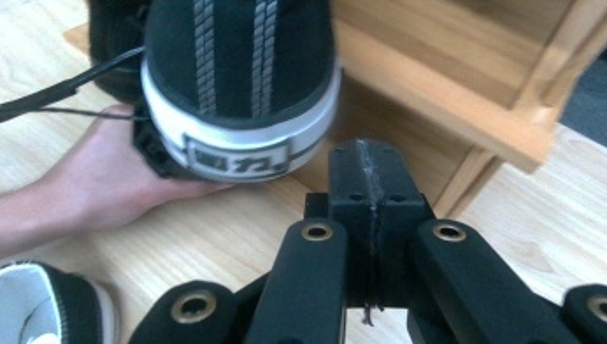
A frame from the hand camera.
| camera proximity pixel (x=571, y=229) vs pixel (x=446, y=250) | pixel (x=446, y=250) |
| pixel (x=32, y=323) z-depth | 27.8cm |
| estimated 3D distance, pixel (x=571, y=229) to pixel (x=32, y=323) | 45.5cm |
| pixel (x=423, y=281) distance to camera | 7.4cm |
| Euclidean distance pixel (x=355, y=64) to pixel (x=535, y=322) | 15.3cm |
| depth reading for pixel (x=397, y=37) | 19.9cm |
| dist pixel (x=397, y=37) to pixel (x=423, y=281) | 15.8cm |
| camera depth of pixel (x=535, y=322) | 5.1cm |
